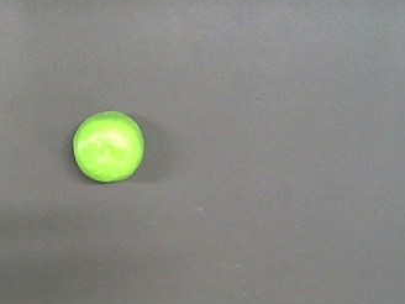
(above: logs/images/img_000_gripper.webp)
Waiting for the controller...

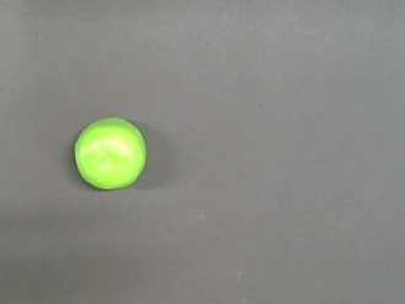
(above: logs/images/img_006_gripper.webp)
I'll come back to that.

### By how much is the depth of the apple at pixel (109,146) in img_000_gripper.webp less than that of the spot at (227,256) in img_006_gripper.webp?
10.3 cm

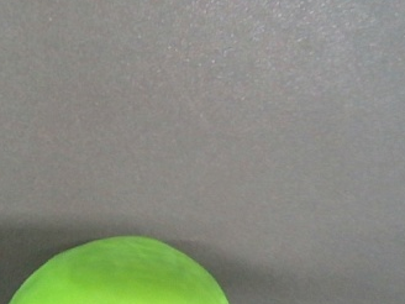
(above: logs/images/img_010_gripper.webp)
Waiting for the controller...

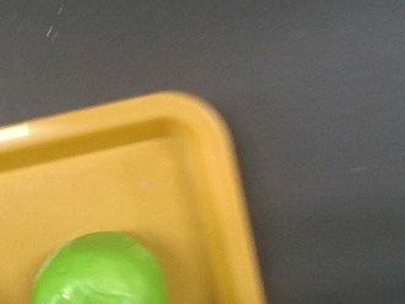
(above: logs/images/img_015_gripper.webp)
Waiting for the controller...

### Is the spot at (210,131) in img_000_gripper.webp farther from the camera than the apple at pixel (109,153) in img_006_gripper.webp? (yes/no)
Yes

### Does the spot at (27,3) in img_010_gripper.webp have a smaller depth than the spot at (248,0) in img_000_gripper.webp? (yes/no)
Yes

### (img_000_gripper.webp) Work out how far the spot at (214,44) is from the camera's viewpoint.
56.0 cm

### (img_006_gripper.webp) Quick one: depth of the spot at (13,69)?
52.8 cm

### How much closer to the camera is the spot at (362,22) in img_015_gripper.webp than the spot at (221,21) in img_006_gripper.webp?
23.1 cm

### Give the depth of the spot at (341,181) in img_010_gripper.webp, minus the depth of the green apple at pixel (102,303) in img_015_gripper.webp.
-3.3 cm

